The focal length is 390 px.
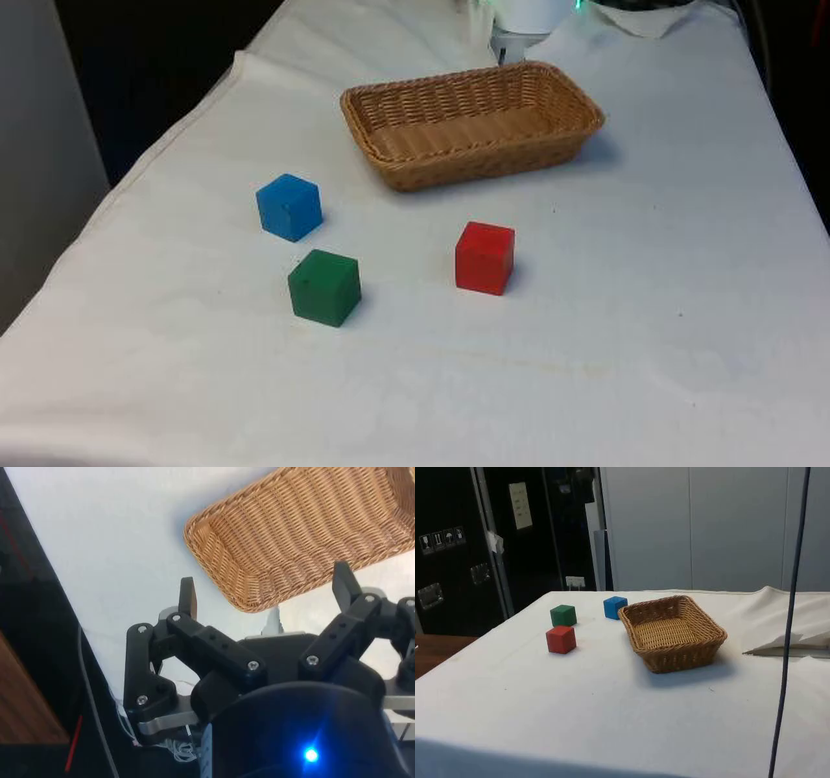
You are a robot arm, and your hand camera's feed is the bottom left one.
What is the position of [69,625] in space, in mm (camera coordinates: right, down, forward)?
(-553, -17, 1575)

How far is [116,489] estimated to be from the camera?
55.5 centimetres

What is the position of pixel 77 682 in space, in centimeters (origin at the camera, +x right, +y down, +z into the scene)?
(-42.6, 17.1, 128.6)

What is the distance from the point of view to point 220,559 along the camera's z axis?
596mm

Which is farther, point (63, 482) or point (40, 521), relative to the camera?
point (40, 521)

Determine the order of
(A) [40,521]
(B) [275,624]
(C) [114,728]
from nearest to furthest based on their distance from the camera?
(A) [40,521]
(B) [275,624]
(C) [114,728]

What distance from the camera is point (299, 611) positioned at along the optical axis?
0.707 meters

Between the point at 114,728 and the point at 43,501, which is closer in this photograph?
the point at 43,501

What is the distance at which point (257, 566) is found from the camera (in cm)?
62.8

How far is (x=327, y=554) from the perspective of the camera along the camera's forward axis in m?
0.589

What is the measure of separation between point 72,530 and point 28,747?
0.802 m

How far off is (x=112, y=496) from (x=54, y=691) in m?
0.903

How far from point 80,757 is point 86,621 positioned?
1.922ft

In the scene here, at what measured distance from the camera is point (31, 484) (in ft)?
1.820

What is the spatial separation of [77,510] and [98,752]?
2.686 feet

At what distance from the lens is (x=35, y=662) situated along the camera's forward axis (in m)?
1.442

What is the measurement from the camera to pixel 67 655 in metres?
1.451

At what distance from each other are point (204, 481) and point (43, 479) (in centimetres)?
22.3

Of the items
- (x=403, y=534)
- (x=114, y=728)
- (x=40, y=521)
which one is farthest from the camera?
(x=114, y=728)

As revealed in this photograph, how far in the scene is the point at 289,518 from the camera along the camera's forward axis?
562mm

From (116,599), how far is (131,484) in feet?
0.720

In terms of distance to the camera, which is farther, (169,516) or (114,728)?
(114,728)

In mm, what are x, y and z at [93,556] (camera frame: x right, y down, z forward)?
(-187, -118, 639)
